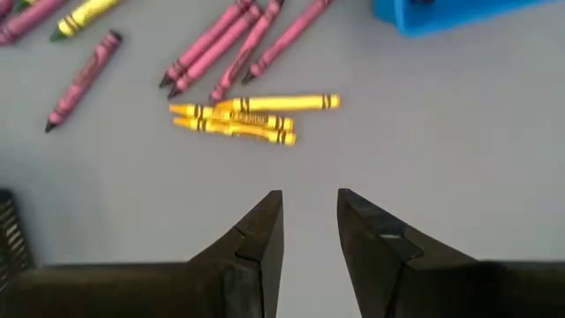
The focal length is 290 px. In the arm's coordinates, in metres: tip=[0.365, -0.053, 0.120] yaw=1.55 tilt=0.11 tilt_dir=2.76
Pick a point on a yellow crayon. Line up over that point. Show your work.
Yellow crayon: at (234, 129)
Spot straight below the gripper: (288, 141)
Gap right in the picture ≈ -0.041 m
Gap up in the picture ≈ 0.010 m
Picture right, in the arm's axes = (cos(yaw), sin(yaw)) = (cos(1.55), sin(1.55)) = (0.021, 1.000)
Picture up, in the arm's axes = (-sin(yaw), cos(yaw)) = (-1.000, 0.021)
Move = gap right · picture right + gap up · picture up = -0.041 · (0.021, 1.000) + 0.010 · (-1.000, 0.021) = (-0.011, -0.041) m
Goal = tip + move = (0.365, -0.053) + (-0.011, -0.041) = (0.354, -0.094) m
Distance to move = √((-0.011)² + (-0.041)²) = 0.042 m
Lined up before the move (within 0.02 m)? 0.042 ≥ 0.02, so no
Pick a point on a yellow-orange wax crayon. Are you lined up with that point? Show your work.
Yellow-orange wax crayon: at (277, 123)
Spot straight below the gripper: (288, 141)
Gap right in the picture ≈ -0.009 m
Gap up in the picture ≈ 0.015 m
Picture right, in the arm's axes = (cos(yaw), sin(yaw)) = (cos(1.55), sin(1.55)) = (0.021, 1.000)
Picture up, in the arm's axes = (-sin(yaw), cos(yaw)) = (-1.000, 0.021)
Move = gap right · picture right + gap up · picture up = -0.009 · (0.021, 1.000) + 0.015 · (-1.000, 0.021) = (-0.015, -0.009) m
Goal = tip + move = (0.365, -0.053) + (-0.015, -0.009) = (0.350, -0.062) m
Distance to move = √((-0.015)² + (-0.009)²) = 0.017 m
Lined up (within 0.02 m)? 0.017 < 0.02, so yes
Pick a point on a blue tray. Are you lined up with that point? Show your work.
Blue tray: at (415, 26)
Spot straight below the gripper: (288, 141)
Gap right in the picture ≈ 0.067 m
Gap up in the picture ≈ 0.076 m
Picture right, in the arm's axes = (cos(yaw), sin(yaw)) = (cos(1.55), sin(1.55)) = (0.021, 1.000)
Picture up, in the arm's axes = (-sin(yaw), cos(yaw)) = (-1.000, 0.021)
Move = gap right · picture right + gap up · picture up = 0.067 · (0.021, 1.000) + 0.076 · (-1.000, 0.021) = (-0.075, 0.069) m
Goal = tip + move = (0.365, -0.053) + (-0.075, 0.069) = (0.290, 0.016) m
Distance to move = √((-0.075)² + 0.069²) = 0.102 m
Lined up (within 0.02 m)? 0.102 ≥ 0.02, so no
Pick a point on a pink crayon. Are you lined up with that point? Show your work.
Pink crayon: at (107, 48)
Spot straight below the gripper: (288, 141)
Gap right in the picture ≈ -0.126 m
Gap up in the picture ≈ 0.067 m
Picture right, in the arm's axes = (cos(yaw), sin(yaw)) = (cos(1.55), sin(1.55)) = (0.021, 1.000)
Picture up, in the arm's axes = (-sin(yaw), cos(yaw)) = (-1.000, 0.021)
Move = gap right · picture right + gap up · picture up = -0.126 · (0.021, 1.000) + 0.067 · (-1.000, 0.021) = (-0.070, -0.125) m
Goal = tip + move = (0.365, -0.053) + (-0.070, -0.125) = (0.295, -0.178) m
Distance to move = √((-0.070)² + (-0.125)²) = 0.143 m
Lined up (within 0.02 m)? 0.143 ≥ 0.02, so no
